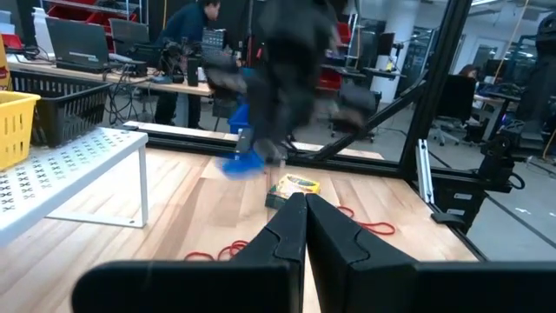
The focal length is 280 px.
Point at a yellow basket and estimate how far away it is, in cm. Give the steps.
Location: (18, 103)
Edges: (20, 93), (20, 161)
Apparent size = 161 − 93 = 68 px
Actual size ≈ 5.8 cm
Depth = focal length × actual size / apparent size = 280 × 5.8 / 68 = 23.9 cm
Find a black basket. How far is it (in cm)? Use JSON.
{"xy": [72, 103], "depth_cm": 28.0}
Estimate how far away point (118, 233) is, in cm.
37.8
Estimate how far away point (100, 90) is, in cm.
32.5
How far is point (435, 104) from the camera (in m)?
0.622
